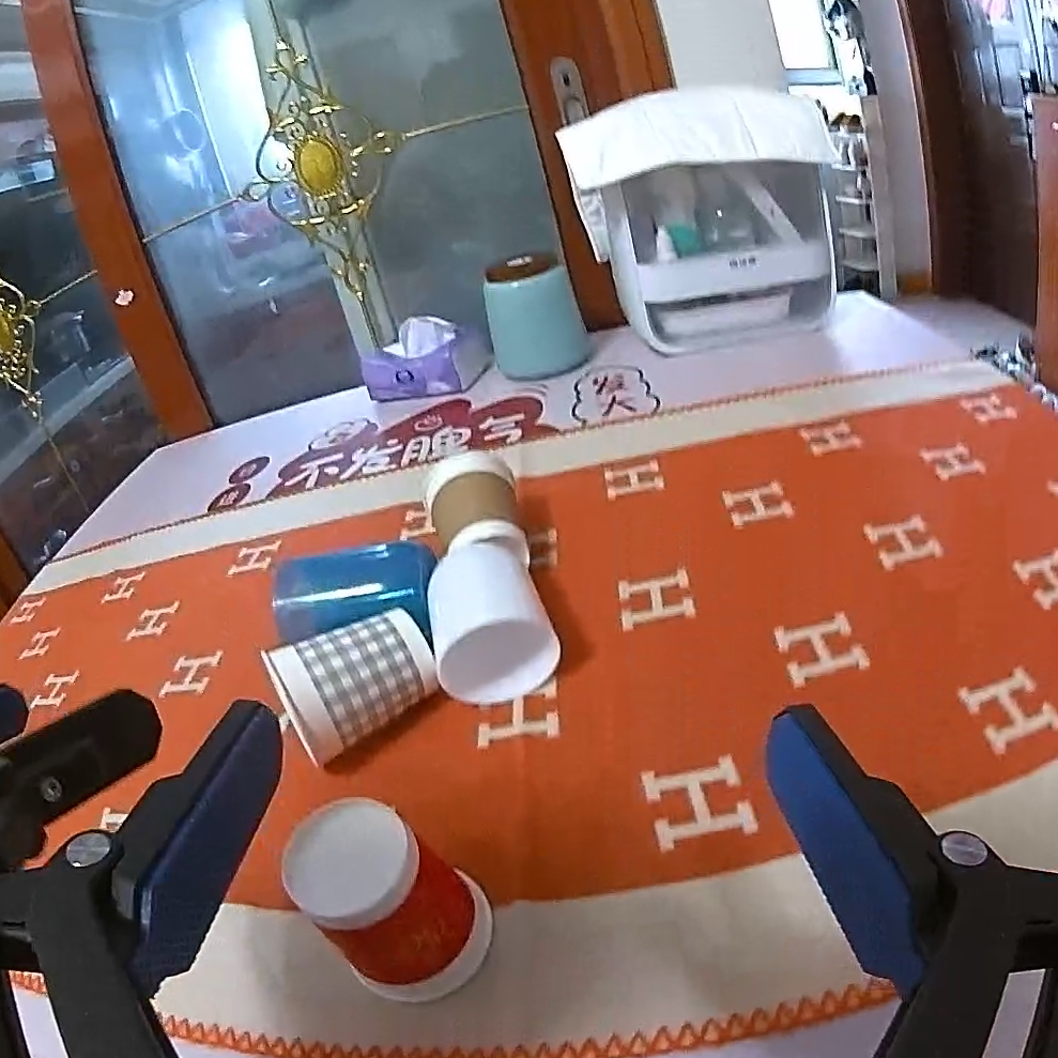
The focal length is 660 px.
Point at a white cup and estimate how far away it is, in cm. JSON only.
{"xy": [497, 646], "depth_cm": 35.0}
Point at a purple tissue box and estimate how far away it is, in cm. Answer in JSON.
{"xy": [456, 362], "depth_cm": 78.2}
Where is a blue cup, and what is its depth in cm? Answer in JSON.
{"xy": [320, 594], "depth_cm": 40.4}
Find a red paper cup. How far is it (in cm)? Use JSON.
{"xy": [402, 917], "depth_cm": 20.8}
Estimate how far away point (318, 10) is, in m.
0.654
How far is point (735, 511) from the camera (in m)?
0.465
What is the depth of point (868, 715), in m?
0.295
